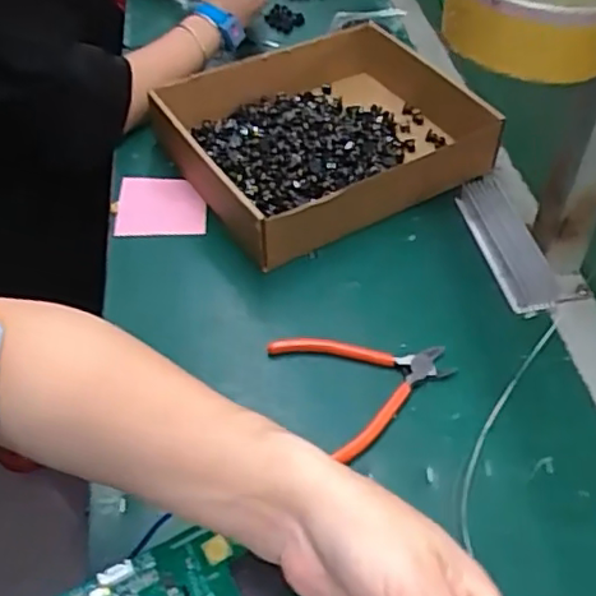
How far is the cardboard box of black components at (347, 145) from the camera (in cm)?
76.7
